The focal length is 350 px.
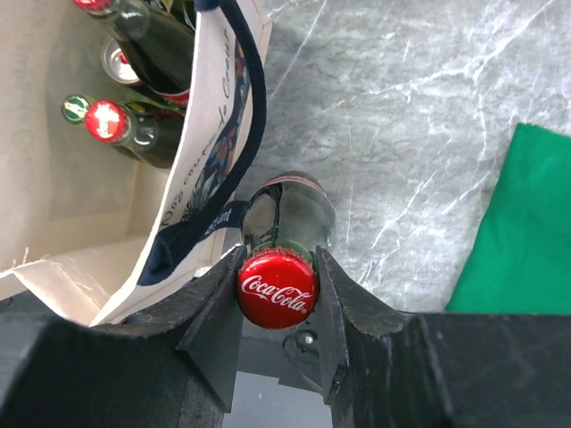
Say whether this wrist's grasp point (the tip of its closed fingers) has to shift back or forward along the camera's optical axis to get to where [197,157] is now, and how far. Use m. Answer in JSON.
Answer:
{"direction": "forward", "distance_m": 0.121}

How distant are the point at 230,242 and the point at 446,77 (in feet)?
1.168

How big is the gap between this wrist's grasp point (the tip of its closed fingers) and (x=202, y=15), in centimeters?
15.4

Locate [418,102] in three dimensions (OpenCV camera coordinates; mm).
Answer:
(164, -142, 452)

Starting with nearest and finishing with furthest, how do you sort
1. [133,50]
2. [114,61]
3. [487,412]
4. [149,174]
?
[487,412], [133,50], [114,61], [149,174]

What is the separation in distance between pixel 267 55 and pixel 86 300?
1.176ft

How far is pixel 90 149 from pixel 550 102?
561 millimetres

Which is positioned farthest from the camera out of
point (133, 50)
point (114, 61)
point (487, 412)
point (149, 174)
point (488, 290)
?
point (149, 174)

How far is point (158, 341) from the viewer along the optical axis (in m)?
0.032

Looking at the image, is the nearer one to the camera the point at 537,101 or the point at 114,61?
the point at 114,61

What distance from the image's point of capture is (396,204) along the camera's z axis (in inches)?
18.21

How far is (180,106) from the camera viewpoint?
33.0 centimetres

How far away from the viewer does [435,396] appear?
0.029 meters

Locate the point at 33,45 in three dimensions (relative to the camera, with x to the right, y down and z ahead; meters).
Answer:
(-0.220, -0.142, 0.295)

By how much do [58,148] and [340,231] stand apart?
1.092 feet

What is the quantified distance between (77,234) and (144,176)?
129mm

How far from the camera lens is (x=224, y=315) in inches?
3.06

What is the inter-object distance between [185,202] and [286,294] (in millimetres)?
219

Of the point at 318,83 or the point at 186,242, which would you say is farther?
the point at 318,83

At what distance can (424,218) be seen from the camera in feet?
1.514

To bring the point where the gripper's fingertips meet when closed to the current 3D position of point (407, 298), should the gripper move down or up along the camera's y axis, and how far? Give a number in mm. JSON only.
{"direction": "down", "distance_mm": 98}

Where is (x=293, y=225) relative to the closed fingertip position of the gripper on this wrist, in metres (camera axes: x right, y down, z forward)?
(0.006, -0.012, 0.018)

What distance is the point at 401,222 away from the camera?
46.4cm

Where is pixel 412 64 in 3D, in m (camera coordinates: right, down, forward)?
(0.155, -0.190, 0.449)

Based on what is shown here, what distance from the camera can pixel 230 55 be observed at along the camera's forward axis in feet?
0.844

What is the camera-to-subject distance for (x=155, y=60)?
0.255 meters
